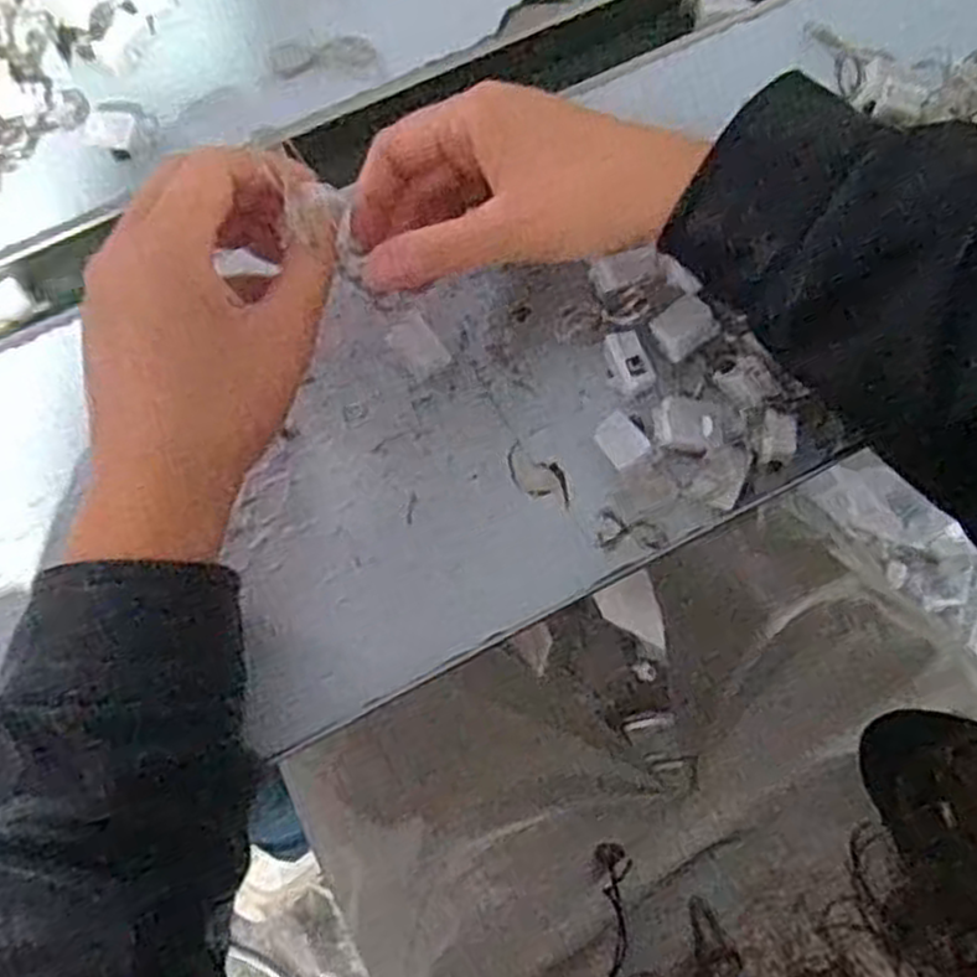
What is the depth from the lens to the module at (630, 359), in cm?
40.2
